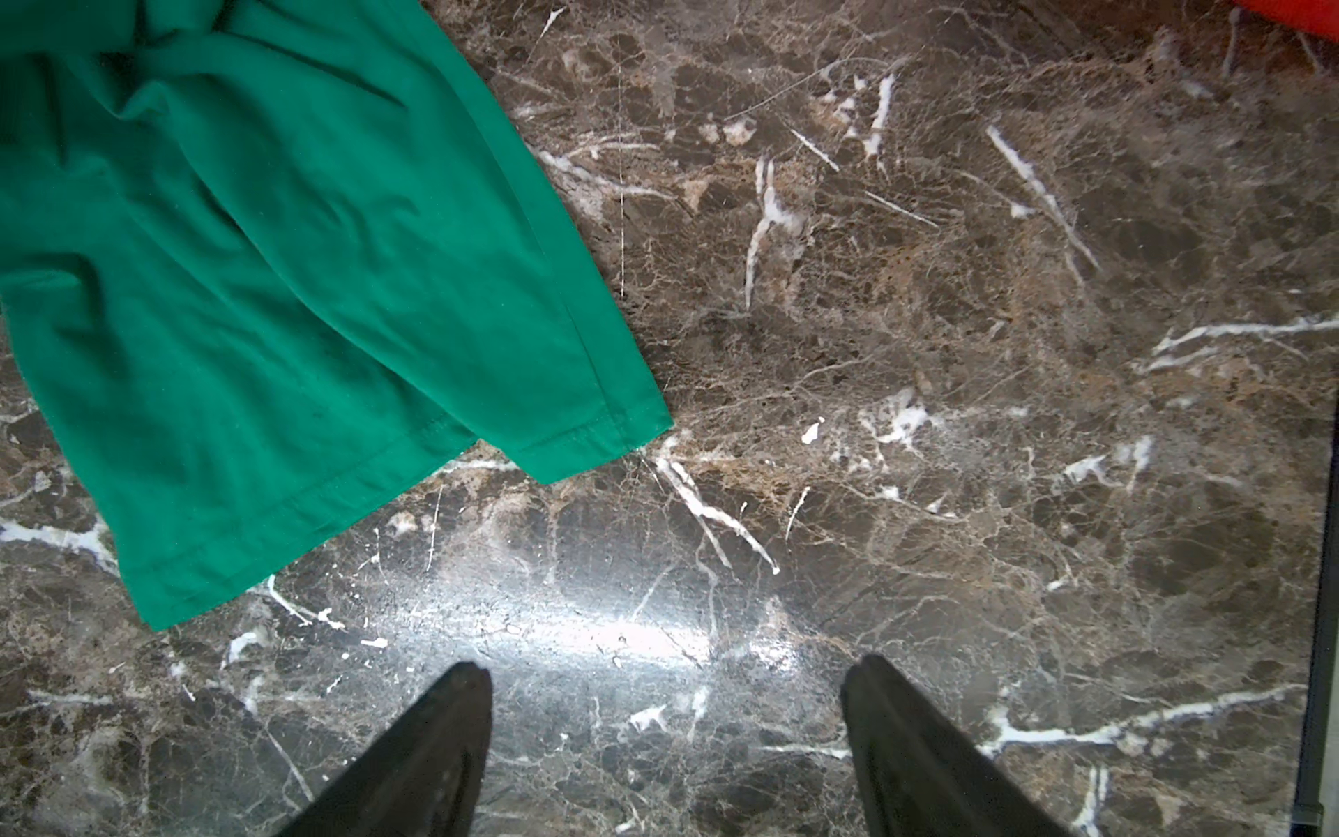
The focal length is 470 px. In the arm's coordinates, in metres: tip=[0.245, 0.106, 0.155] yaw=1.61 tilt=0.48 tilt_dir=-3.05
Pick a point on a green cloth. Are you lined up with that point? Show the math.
Green cloth: at (304, 294)
Going straight down, the gripper lands at: (677, 528)
Offset right in the image: about -0.189 m
Offset up in the image: about 0.109 m
Image right, in the arm's axes = (cos(yaw), sin(yaw)) = (cos(1.61), sin(1.61)) = (-0.039, 0.999)
Image up, in the arm's axes = (-sin(yaw), cos(yaw)) = (-0.999, -0.039)
Move = offset right * image right + offset up * image up = -0.189 * (-0.039, 0.999) + 0.109 * (-0.999, -0.039) = (-0.102, -0.193) m
Goal = tip + move = (0.245, 0.106) + (-0.102, -0.193) = (0.143, -0.087) m
Distance to move = sqrt((-0.102)^2 + (-0.193)^2) = 0.218 m
Lined up (within 0.02 m)? 0.218 >= 0.02, so no
